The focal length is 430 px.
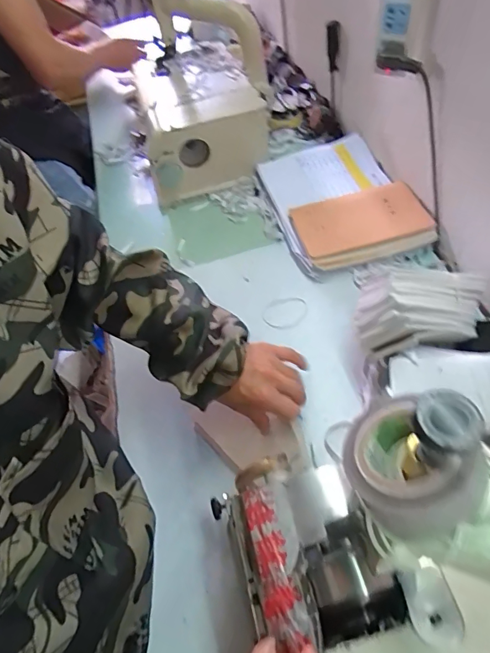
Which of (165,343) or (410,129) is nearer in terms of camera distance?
(165,343)

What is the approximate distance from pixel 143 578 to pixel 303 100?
980mm

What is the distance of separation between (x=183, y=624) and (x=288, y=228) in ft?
1.908

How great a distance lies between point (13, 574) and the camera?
0.285 meters

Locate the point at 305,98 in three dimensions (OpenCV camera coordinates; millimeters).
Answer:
(139, -525, 992)

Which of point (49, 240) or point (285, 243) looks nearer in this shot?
point (49, 240)

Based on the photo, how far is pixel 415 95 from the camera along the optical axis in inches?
29.84

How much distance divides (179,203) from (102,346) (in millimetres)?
348

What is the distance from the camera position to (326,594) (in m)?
0.321

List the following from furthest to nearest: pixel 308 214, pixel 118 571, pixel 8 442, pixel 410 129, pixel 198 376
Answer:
1. pixel 410 129
2. pixel 308 214
3. pixel 198 376
4. pixel 118 571
5. pixel 8 442

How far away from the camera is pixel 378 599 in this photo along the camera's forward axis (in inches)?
12.93

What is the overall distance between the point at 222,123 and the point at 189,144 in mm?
81

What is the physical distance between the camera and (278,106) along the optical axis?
0.990 metres

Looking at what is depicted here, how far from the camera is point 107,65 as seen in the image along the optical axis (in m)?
1.088

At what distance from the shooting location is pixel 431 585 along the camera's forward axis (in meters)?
0.307

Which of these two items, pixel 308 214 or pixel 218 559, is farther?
pixel 308 214

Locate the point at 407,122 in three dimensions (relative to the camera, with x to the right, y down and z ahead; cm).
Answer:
(30.3, -38.0, 80.1)

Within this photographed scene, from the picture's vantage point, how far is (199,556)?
0.474 m

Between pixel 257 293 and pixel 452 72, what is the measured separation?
0.387 meters

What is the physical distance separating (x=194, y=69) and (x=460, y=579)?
96.0cm

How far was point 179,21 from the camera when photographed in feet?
2.995

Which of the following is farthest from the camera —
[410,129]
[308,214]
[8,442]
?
[410,129]

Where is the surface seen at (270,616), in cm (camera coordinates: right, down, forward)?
(1.9, 21.2, 31.8)
